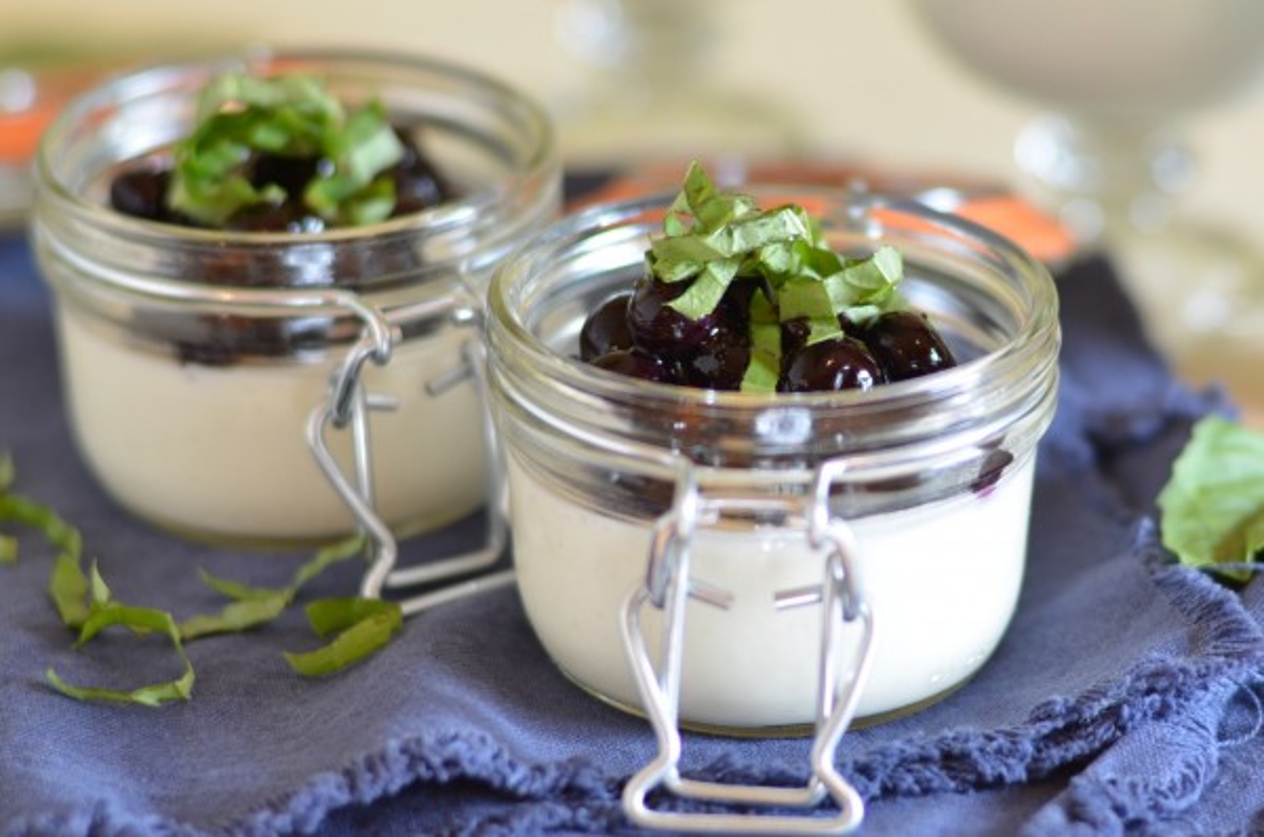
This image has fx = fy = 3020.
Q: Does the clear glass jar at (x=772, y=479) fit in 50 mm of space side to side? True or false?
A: False.
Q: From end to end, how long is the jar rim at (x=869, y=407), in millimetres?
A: 95
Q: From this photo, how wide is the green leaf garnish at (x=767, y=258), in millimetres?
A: 42
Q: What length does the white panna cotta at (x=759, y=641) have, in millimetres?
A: 82
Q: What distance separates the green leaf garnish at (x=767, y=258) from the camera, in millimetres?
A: 509
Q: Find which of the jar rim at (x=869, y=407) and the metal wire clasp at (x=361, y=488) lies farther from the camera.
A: metal wire clasp
